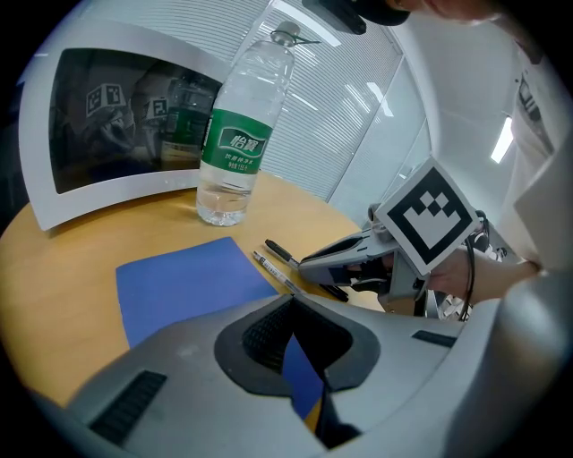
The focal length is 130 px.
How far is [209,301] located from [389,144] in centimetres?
182.8

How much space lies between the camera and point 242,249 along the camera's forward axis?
0.187m

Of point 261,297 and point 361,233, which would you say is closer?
point 261,297

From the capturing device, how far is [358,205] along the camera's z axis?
156.7 cm

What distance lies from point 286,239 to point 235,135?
0.184m

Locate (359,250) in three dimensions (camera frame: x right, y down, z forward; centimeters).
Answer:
(7.2, 2.2, 12.9)

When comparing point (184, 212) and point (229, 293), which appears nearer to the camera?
point (229, 293)

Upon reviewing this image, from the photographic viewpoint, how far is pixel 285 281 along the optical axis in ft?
0.547

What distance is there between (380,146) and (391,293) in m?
1.590

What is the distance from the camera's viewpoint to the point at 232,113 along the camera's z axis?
119mm

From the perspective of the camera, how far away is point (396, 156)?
4.246ft

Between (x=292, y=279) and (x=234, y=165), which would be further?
(x=292, y=279)

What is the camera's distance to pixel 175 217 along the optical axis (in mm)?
175

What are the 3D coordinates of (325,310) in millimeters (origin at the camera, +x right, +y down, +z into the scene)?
(23, 52, 76)

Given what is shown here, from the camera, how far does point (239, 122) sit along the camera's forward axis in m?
0.126

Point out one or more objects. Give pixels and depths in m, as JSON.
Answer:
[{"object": "blue notebook", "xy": [183, 277], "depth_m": 0.115}]

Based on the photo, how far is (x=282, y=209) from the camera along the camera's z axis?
0.354 metres

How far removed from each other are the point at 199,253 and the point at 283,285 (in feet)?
0.370
